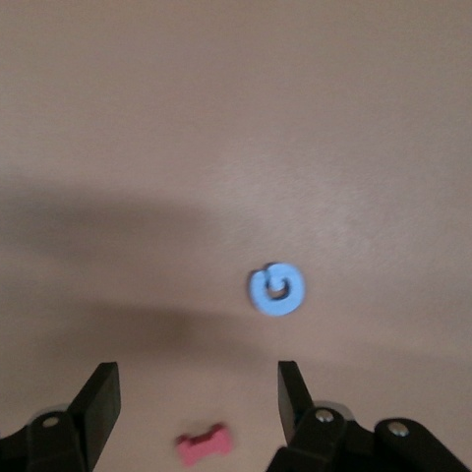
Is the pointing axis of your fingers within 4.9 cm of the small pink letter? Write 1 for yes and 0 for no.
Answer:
0
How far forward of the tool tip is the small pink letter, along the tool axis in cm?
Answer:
6.0 cm
